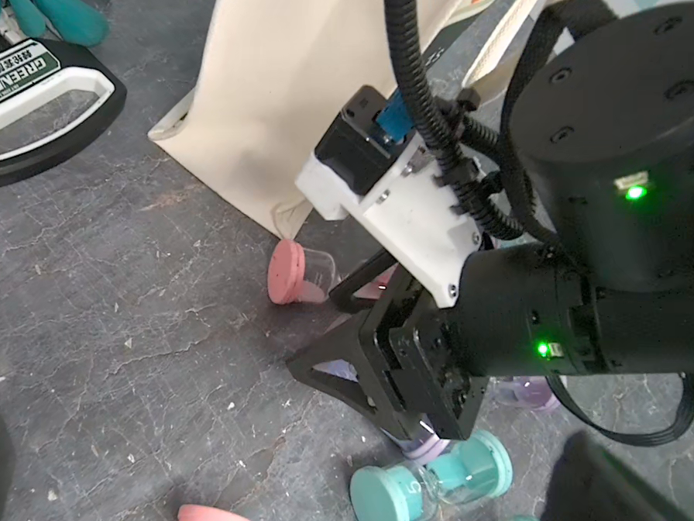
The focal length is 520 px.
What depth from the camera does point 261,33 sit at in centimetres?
32.7

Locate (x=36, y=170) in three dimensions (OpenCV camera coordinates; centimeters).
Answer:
(-21.7, -6.1, 33.1)

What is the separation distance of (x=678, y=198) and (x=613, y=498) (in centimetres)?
12.1

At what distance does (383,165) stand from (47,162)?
0.237m

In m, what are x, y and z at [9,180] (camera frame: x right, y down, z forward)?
(-0.230, -0.054, 0.320)

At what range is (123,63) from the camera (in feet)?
1.400

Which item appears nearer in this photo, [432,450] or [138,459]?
[138,459]

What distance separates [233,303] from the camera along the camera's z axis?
0.378m

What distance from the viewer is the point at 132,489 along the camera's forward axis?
0.933 ft

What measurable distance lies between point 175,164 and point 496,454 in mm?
303

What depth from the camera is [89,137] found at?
35.8 centimetres

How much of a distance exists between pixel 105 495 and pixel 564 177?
0.887 feet

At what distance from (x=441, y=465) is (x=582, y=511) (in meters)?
0.297

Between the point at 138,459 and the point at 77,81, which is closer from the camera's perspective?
the point at 138,459

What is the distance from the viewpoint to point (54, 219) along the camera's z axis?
33.5 centimetres

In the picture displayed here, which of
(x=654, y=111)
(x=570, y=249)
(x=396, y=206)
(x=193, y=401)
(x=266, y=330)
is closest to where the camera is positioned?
(x=654, y=111)

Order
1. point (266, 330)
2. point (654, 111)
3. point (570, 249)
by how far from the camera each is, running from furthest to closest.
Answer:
point (266, 330)
point (570, 249)
point (654, 111)

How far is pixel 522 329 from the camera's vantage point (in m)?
0.244

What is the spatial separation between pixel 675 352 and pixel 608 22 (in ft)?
0.363

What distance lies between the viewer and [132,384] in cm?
31.3

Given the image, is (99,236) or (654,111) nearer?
(654,111)

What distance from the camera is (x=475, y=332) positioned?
254 mm

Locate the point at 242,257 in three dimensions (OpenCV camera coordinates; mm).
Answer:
(-82, -3, 399)
